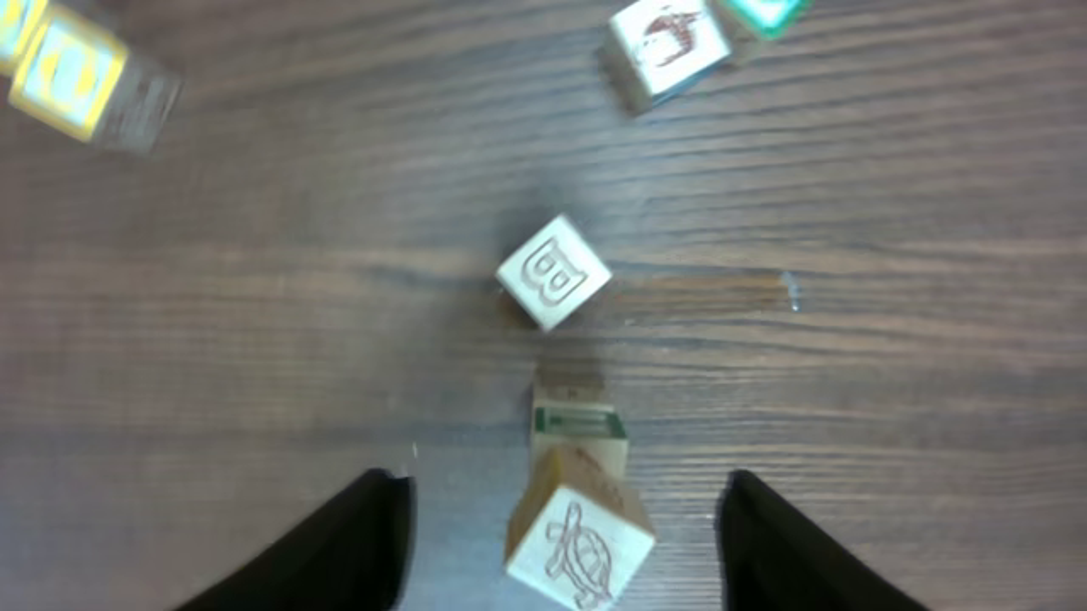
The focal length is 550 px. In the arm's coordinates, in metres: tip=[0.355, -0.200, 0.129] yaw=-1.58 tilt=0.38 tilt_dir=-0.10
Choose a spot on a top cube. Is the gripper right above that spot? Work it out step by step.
Top cube: at (581, 547)
Spot straight below the gripper: (531, 361)
Error right in the picture ≈ 0.012 m
Error up in the picture ≈ -0.033 m
Picture right, in the arm's axes = (cos(yaw), sin(yaw)) = (cos(-1.58), sin(-1.58)) = (-0.009, -1.000)
Picture up, in the arm's axes = (-sin(yaw), cos(yaw)) = (1.000, -0.009)
Move = error right × picture right + error up × picture up = 0.012 × (-0.009, -1.000) + (-0.033) × (1.000, -0.009) = (-0.033, -0.012) m
Target = tip + move = (0.355, -0.200) + (-0.033, -0.012) = (0.322, -0.212) m
Distance to move = √((-0.033)² + (-0.012)²) = 0.035 m
Lined up (within 0.02 m)? 0.035 ≥ 0.02, so no
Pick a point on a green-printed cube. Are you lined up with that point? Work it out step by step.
Green-printed cube: at (578, 421)
Spot straight below the gripper: (531, 361)
Error right in the picture ≈ 0.015 m
Error up in the picture ≈ -0.011 m
Picture right, in the arm's axes = (cos(yaw), sin(yaw)) = (cos(-1.58), sin(-1.58)) = (-0.009, -1.000)
Picture up, in the arm's axes = (-sin(yaw), cos(yaw)) = (1.000, -0.009)
Move = error right × picture right + error up × picture up = 0.015 × (-0.009, -1.000) + (-0.011) × (1.000, -0.009) = (-0.011, -0.015) m
Target = tip + move = (0.355, -0.200) + (-0.011, -0.015) = (0.344, -0.215) m
Distance to move = √((-0.011)² + (-0.015)²) = 0.019 m
Lined up (within 0.02 m)? 0.019 < 0.02, so yes
